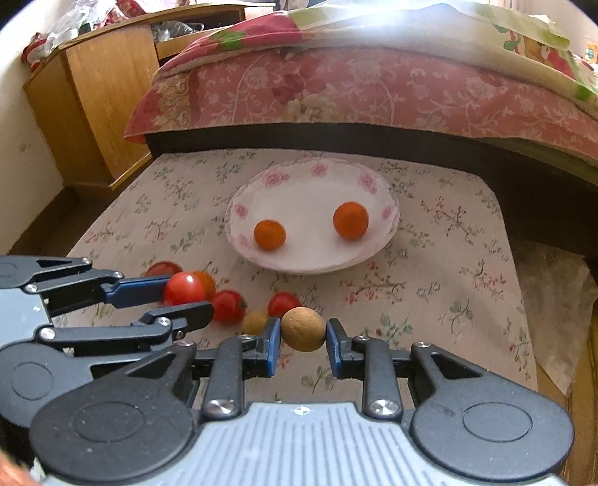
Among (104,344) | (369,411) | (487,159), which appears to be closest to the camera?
(369,411)

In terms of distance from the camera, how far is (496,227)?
271 mm

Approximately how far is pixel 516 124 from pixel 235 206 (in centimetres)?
39.6

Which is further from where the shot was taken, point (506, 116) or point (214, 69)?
point (214, 69)

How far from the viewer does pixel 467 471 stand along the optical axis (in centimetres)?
3.2

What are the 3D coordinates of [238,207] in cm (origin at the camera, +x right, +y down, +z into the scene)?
(-7.0, -5.8, 30.3)

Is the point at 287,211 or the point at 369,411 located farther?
the point at 287,211

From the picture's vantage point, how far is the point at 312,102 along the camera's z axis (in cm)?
35.4

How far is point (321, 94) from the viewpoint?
1.134 ft

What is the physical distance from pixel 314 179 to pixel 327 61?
18.0 centimetres

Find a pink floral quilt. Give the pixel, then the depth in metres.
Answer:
(336, 86), 0.334 metres

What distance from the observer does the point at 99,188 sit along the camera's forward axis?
749 mm

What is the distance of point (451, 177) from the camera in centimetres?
33.8

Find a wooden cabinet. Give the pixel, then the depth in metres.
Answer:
(97,90), 0.548 metres

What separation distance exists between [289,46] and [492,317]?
424 millimetres

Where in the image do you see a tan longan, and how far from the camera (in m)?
(302, 329), 0.134 m

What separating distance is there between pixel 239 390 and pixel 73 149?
1070 millimetres

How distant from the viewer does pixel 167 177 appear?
0.421 meters

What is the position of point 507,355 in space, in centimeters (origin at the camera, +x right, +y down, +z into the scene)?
(17.5, 8.2, 17.9)

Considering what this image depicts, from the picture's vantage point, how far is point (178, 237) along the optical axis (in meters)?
0.317
